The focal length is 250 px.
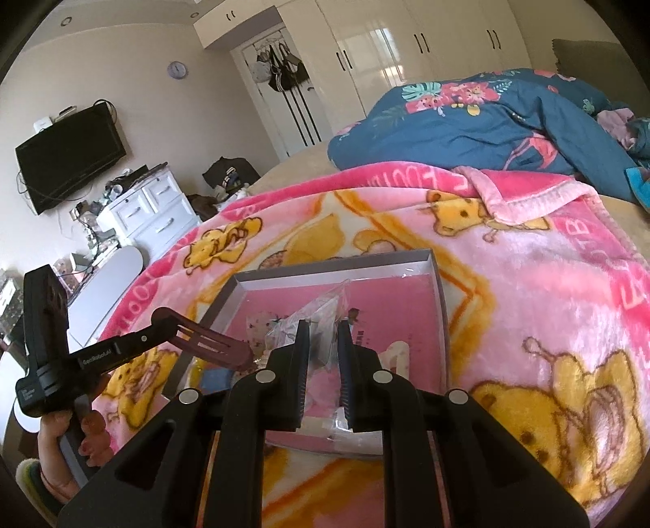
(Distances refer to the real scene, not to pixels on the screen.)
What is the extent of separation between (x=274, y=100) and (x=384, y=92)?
153.9 cm

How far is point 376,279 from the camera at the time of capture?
31.9 cm

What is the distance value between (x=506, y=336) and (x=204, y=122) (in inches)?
107.00

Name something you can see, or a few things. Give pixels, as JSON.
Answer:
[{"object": "wall television", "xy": [68, 162]}]

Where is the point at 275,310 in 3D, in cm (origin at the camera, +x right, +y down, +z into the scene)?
(-6.7, 6.1, 34.1)

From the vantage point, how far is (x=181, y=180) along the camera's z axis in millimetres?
1777

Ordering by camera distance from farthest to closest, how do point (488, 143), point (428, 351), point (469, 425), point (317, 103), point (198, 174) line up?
point (317, 103) → point (198, 174) → point (488, 143) → point (428, 351) → point (469, 425)

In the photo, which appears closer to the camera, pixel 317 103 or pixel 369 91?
pixel 369 91

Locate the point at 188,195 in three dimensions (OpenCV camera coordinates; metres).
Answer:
(-1.093, -0.581, 1.752)

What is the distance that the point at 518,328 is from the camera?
184mm

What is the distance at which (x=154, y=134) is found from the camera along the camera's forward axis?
1452 mm

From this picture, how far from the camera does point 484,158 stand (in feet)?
1.258

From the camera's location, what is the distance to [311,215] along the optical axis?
1.781 ft

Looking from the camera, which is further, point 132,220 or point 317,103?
point 317,103

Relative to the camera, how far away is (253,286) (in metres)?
0.391

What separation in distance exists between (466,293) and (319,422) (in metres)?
0.206

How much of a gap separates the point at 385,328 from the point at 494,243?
192 millimetres

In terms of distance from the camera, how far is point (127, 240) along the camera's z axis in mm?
1064
